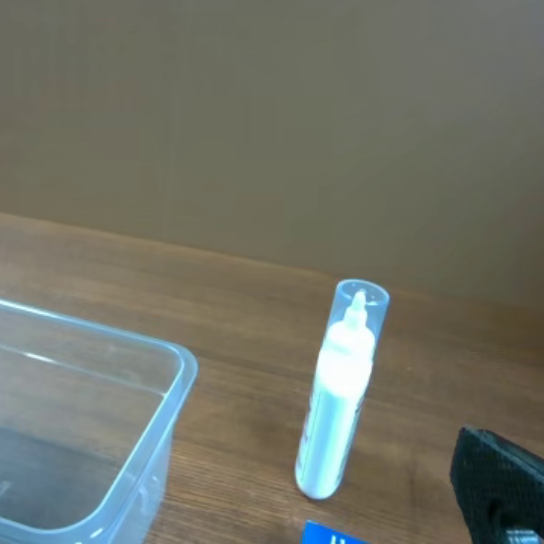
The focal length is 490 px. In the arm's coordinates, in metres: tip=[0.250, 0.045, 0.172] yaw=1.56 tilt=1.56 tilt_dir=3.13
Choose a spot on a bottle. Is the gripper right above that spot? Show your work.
Bottle: at (358, 312)
Going straight down, the gripper lands: below the image
Offset right in the image ≈ 0.075 m
Offset up in the image ≈ 0.164 m
Image right, in the arm's axes = (cos(yaw), sin(yaw)) = (cos(1.56), sin(1.56)) = (0.011, 1.000)
Image up, in the arm's axes = (-sin(yaw), cos(yaw)) = (-1.000, 0.011)
Move = offset right * image right + offset up * image up = 0.075 * (0.011, 1.000) + 0.164 * (-1.000, 0.011) = (-0.163, 0.077) m
New position = tip + move = (0.250, 0.045) + (-0.163, 0.077) = (0.087, 0.122) m
Length of the move = sqrt((-0.163)^2 + 0.077^2) = 0.180 m
Lined up (within 0.02 m)? 0.180 >= 0.02, so no
